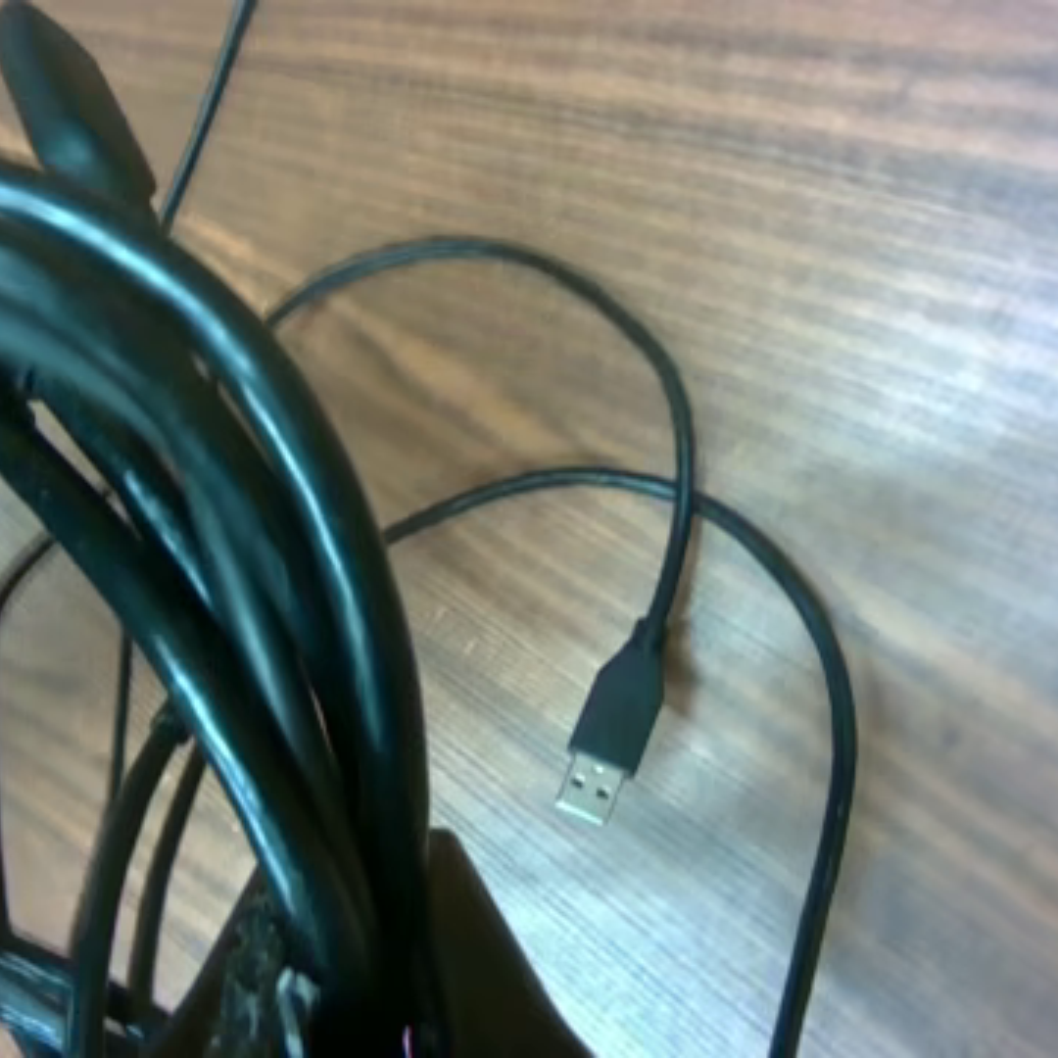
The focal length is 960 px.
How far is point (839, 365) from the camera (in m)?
0.222
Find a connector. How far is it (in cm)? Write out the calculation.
Position in the image: (627, 689)
Endpoints: (581, 815), (650, 630)
Apparent size = √((650 - 581)² + (815 - 630)²) = 197 px
True size ≈ 5.3 cm
Distance from the camera = focal length × true size / apparent size = 960 × 5.3 / 197 = 25.8 cm
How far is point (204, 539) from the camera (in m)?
0.076
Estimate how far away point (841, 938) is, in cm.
21.8
